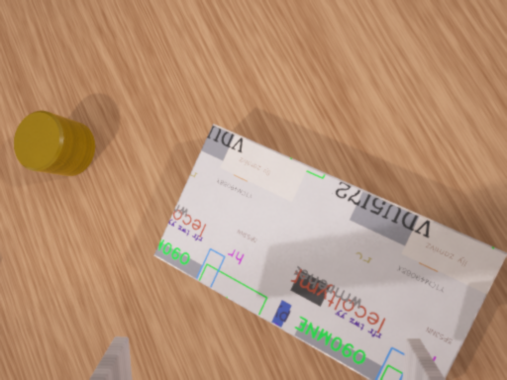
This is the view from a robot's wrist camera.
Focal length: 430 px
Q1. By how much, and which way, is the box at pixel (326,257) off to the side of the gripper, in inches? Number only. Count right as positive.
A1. 1.0

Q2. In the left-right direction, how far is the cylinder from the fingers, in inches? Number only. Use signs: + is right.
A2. -4.4

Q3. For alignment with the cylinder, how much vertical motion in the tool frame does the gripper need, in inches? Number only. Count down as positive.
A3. -2.5

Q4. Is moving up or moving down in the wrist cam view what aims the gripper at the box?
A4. up

